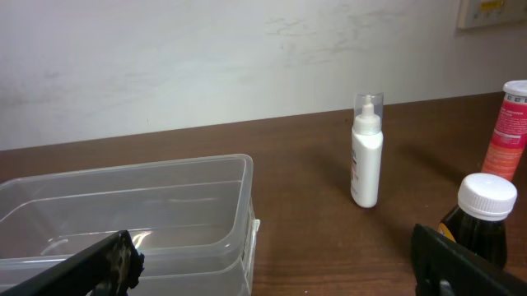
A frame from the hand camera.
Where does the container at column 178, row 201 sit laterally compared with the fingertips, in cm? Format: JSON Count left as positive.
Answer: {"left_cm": 10.2}
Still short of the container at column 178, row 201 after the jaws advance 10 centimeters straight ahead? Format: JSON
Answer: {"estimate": true}
